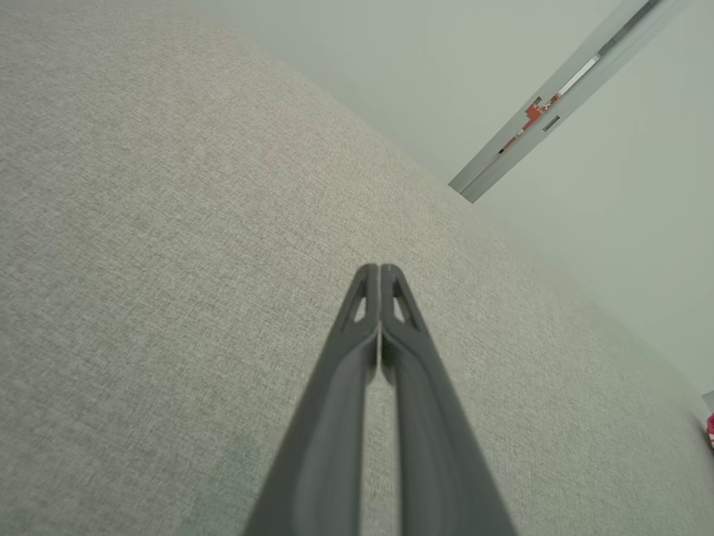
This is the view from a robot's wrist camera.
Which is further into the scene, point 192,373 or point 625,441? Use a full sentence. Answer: As for point 192,373 and point 625,441, the farther away is point 625,441.
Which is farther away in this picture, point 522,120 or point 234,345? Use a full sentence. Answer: Ranking point 522,120 and point 234,345 by depth, the farther comes out as point 522,120.
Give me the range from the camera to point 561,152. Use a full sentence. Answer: The photo places point 561,152 at a depth of 27.9 inches.
